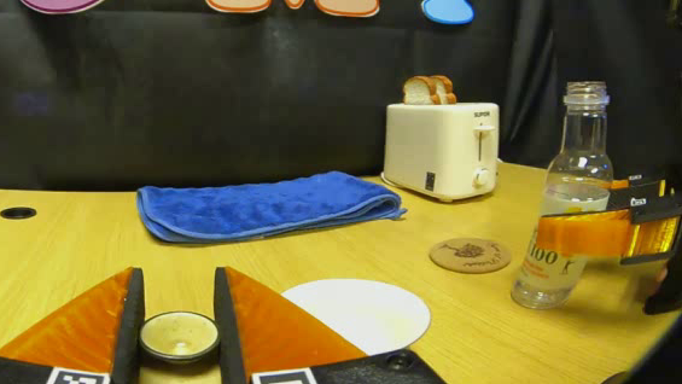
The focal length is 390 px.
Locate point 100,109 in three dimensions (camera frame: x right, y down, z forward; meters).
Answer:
(-0.375, -0.141, 0.508)

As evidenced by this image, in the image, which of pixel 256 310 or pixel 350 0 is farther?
pixel 350 0

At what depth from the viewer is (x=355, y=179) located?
0.61 meters

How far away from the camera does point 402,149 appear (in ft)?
2.24

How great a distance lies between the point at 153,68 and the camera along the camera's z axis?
520mm

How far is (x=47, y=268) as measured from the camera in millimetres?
286

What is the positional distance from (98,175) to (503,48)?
898 millimetres

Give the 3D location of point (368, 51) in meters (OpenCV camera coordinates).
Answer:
(0.064, -0.281, 0.672)

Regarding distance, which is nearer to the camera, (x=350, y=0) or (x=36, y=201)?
(x=36, y=201)

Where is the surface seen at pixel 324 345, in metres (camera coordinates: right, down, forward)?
(0.000, 0.050, 0.106)

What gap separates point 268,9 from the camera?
1.849ft

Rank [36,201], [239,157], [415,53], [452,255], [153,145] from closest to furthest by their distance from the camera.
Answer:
1. [452,255]
2. [36,201]
3. [153,145]
4. [239,157]
5. [415,53]

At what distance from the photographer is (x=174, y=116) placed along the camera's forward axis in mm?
567

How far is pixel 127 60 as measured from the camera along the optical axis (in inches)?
19.53

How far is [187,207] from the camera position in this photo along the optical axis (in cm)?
46.9

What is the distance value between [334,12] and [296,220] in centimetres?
41.4

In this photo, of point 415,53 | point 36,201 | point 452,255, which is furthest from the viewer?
point 415,53

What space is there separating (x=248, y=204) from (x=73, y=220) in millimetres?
239

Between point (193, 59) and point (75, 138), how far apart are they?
0.25m

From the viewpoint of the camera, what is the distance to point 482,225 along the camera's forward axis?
49.9 centimetres

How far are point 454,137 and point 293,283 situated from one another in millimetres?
343

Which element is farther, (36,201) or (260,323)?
(36,201)

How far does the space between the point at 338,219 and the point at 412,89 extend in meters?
0.30
